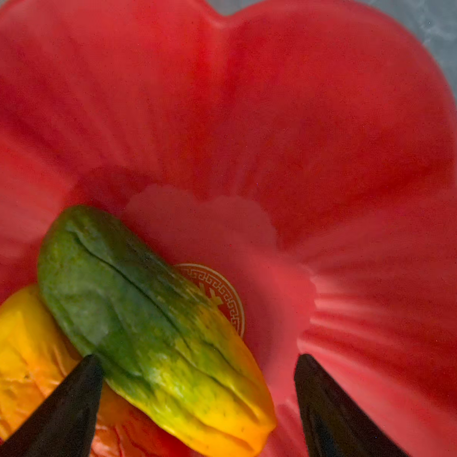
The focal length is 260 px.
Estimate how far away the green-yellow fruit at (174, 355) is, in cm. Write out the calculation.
True size ≈ 11.1 cm
Edges: (42, 241), (267, 435)
Apparent size = √((267 − 42)² + (435 − 241)²) = 297 px
Distance = focal length × true size ÷ apparent size = 260 × 11.1 ÷ 297 = 9.7 cm
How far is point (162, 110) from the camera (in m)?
0.10
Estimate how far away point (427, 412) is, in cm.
10.1
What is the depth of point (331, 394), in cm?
7.4
